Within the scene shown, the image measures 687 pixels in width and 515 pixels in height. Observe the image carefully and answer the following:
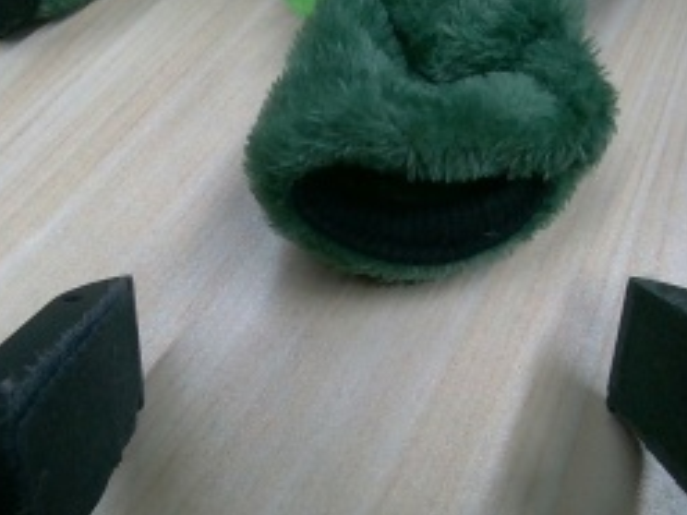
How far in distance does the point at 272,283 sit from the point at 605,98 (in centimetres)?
6.6

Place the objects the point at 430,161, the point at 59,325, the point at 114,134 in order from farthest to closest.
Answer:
the point at 114,134 > the point at 430,161 > the point at 59,325

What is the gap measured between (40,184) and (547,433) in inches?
4.30

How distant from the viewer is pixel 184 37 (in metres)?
0.14

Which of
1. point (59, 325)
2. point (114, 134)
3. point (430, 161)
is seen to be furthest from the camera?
point (114, 134)

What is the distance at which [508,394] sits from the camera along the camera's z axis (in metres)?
0.10

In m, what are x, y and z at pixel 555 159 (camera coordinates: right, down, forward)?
(0.035, -0.016, 0.101)

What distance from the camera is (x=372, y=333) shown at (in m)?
0.11

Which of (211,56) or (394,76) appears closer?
(394,76)

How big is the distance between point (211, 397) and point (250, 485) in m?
0.02

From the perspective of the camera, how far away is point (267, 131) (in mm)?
92

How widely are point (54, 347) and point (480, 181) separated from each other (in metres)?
0.07

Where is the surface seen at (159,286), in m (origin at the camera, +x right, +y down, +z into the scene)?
(-0.035, 0.006, 0.112)

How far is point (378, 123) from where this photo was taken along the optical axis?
0.298ft

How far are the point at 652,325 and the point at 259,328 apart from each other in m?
0.06

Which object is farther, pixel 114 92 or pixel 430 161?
pixel 114 92

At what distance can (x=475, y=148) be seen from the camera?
0.10 meters

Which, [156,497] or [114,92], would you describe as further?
[114,92]

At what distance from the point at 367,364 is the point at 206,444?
0.03 metres

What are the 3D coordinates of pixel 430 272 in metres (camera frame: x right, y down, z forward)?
(0.015, 0.003, 0.108)

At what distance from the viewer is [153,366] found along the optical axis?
105 mm

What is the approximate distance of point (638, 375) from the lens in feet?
0.27

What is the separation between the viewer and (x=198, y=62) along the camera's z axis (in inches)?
5.56
